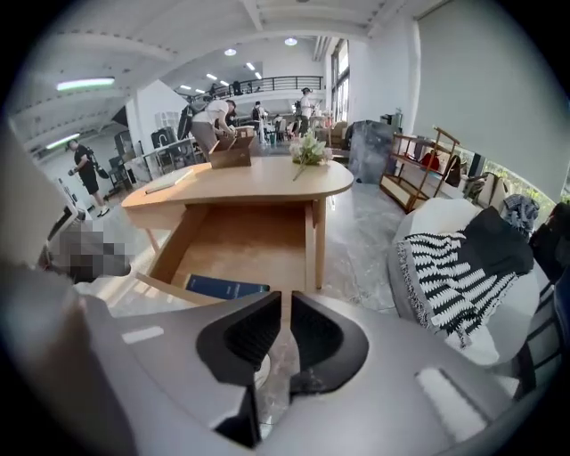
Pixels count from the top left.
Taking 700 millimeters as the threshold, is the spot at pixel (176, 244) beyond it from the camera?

no

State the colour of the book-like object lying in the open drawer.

It is dark blue.

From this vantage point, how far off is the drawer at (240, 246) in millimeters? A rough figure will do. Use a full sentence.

From the viewpoint of this photo, the drawer at (240, 246) is 310 millimeters away.

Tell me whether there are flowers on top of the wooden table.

Yes, there are.

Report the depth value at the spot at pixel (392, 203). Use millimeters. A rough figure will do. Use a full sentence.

Along the camera's viewing axis, the spot at pixel (392, 203) is 1146 millimeters out.

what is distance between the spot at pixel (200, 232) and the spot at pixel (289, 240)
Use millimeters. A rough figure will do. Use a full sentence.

Measured point to point, the spot at pixel (200, 232) and the spot at pixel (289, 240) are 254 millimeters apart.

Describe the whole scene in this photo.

A wrist or hand-held camera looks past a gripper at a light wooden table with an open drawer, in a large, bright room with a high white ceiling. A pale round seat with a black-and-white patterned cloth is on the right, near a wooden shelf. Several people are standing or working in the background.

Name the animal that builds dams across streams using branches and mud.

The beaver.

